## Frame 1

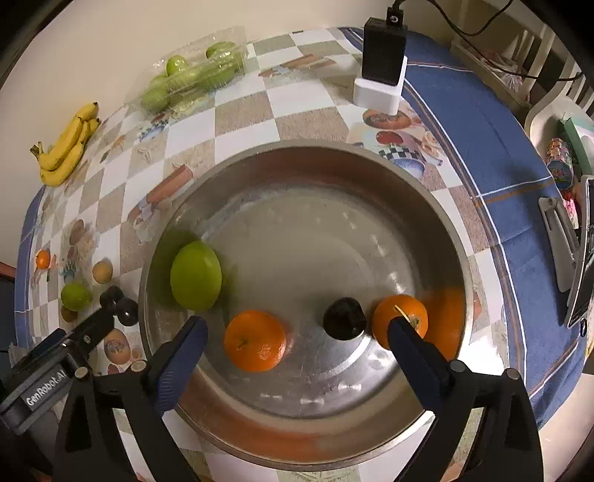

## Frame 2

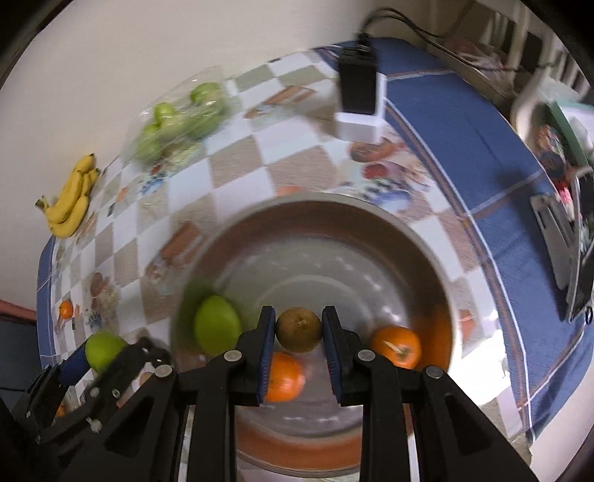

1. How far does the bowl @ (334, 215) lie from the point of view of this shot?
181 mm.
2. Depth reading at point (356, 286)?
182 mm.
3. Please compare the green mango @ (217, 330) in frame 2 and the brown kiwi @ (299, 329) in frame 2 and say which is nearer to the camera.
The brown kiwi.
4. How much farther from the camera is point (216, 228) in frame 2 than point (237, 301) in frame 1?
63 mm.
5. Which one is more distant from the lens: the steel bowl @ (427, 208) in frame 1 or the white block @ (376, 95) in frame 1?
The white block.
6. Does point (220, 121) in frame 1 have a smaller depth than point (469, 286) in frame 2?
No.
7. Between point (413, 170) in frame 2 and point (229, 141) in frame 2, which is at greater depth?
Point (229, 141) in frame 2.
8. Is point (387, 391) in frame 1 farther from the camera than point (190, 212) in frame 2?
No.
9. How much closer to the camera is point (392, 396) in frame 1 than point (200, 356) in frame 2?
54 mm.
